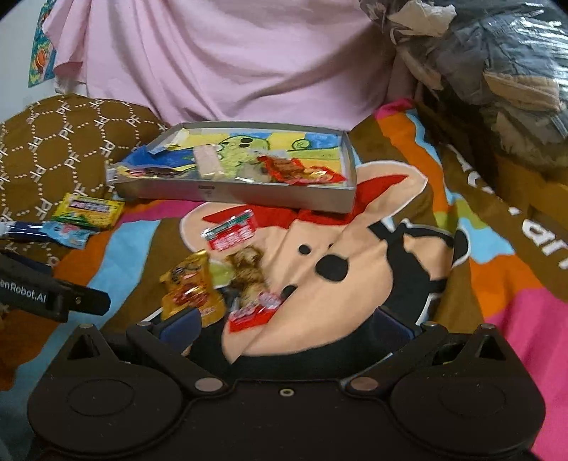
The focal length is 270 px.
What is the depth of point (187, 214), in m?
0.32
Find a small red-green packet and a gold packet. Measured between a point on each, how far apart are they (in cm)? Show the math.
Small red-green packet: at (233, 231), depth ≈ 31.1 cm
Gold packet: at (190, 287), depth ≈ 25.2 cm
Offset across the image ≈ 6.8 cm
Depth offset = 31.1 - 25.2 = 5.9 cm
Straight-line distance = √(offset across the image² + depth offset²) = √(6.8² + 5.9²) = 9.0 cm
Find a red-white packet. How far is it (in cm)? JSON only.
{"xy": [252, 312], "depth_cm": 23.9}
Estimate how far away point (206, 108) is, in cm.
50.4
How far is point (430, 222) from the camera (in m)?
0.27
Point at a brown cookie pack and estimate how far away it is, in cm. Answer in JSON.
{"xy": [249, 270], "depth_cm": 26.9}
